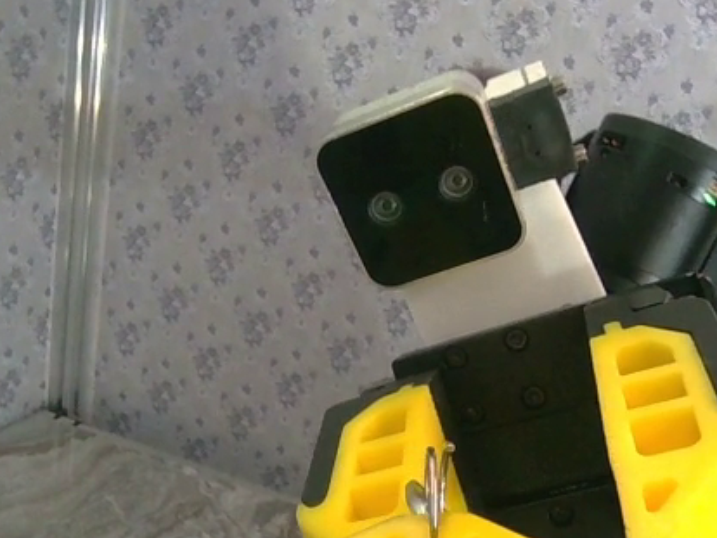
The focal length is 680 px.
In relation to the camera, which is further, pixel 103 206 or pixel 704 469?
pixel 103 206

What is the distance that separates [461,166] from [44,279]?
823mm

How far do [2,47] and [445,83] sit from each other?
716 millimetres

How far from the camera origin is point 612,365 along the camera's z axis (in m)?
0.130

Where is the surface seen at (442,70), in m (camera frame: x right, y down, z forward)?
(0.089, -0.208, 0.714)

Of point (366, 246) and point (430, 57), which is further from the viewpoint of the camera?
point (430, 57)

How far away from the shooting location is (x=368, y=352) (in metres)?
0.802

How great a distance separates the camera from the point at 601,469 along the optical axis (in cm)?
16.4

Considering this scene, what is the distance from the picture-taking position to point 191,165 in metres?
0.834

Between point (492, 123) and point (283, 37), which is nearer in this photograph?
point (492, 123)

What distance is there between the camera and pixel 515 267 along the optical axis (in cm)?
17.2

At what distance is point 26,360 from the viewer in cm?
87.9

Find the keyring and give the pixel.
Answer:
(432, 492)

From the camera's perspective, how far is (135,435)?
3.078 ft

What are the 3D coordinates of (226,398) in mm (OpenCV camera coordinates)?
(-168, 166, 880)

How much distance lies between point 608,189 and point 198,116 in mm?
666

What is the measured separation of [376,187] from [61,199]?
31.10 inches

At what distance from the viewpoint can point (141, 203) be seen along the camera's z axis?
0.866 m
